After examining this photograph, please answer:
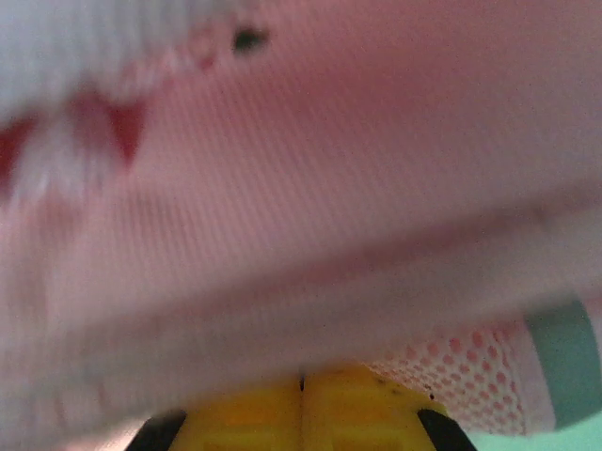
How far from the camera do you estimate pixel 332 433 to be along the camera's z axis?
0.058 metres

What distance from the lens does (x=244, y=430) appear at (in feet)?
0.193

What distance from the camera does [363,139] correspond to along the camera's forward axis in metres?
0.148

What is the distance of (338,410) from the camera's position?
0.208 ft

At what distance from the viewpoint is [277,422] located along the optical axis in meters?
0.060

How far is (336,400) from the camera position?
0.224 ft

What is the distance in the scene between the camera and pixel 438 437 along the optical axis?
0.182ft

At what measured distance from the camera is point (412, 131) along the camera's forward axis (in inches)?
5.76

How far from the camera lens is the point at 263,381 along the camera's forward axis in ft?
0.243
